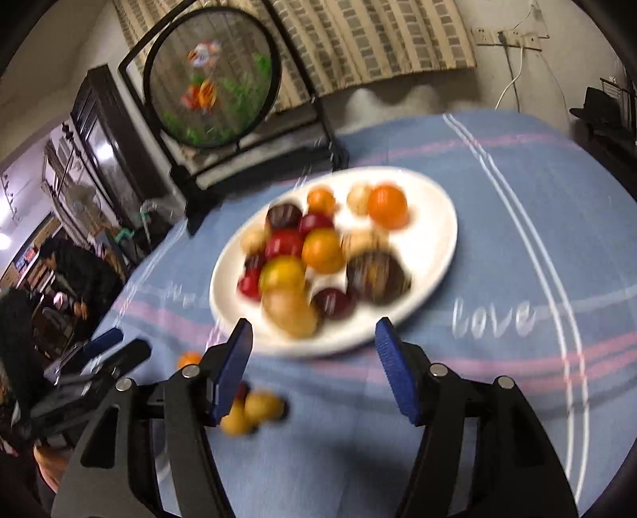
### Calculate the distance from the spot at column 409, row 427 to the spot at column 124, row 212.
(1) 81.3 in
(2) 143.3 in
(1)

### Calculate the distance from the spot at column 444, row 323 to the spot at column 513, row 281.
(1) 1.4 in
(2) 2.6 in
(2)

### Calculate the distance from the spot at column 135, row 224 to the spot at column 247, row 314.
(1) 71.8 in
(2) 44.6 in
(1)

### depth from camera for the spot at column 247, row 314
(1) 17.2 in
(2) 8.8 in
(2)

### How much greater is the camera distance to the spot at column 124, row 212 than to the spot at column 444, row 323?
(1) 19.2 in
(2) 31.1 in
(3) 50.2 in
(3)

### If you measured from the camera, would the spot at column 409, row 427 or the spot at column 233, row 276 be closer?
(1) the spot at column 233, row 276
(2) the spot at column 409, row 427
(2)

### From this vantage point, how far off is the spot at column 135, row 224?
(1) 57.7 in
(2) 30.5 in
(1)

